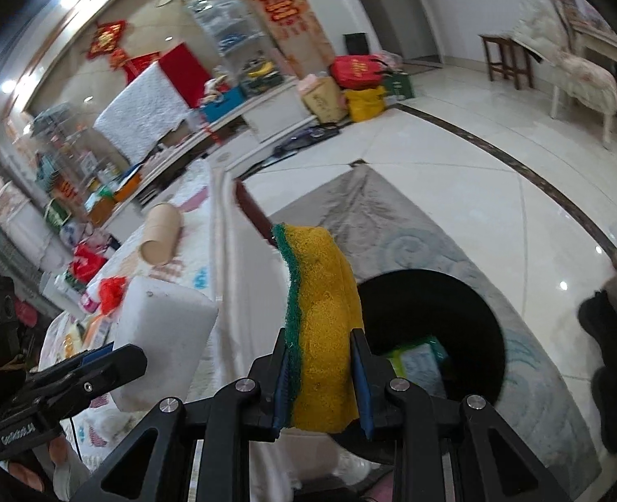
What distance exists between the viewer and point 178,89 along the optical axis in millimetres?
1532

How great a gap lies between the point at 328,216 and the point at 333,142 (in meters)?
0.760

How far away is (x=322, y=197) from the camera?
1.207 meters

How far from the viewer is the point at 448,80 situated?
181.7 cm

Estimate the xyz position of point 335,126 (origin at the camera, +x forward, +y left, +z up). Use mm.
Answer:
(1664, -186, 898)

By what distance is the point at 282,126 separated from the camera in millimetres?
1690

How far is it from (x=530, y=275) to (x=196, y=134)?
2026mm

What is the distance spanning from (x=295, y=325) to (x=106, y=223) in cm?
231.2

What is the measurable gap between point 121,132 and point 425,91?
264.6 centimetres

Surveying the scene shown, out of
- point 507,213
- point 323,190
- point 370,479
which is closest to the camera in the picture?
point 370,479

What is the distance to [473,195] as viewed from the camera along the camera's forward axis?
2.731 feet

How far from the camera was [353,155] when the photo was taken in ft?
4.470

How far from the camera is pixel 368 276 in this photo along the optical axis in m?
0.804

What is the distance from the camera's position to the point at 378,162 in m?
1.218

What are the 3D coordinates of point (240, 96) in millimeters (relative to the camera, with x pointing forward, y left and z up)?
(1480, 469, 1070)

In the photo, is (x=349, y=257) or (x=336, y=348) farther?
(x=349, y=257)

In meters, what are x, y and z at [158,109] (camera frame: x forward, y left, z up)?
(1.572, 1.216, 1.179)

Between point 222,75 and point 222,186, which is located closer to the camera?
point 222,186

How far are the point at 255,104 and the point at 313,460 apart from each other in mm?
1828

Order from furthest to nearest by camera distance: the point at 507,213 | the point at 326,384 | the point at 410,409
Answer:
1. the point at 507,213
2. the point at 326,384
3. the point at 410,409

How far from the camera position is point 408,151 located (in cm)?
118.6

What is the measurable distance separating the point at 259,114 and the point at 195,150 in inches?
22.87

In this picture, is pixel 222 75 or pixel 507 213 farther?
pixel 222 75
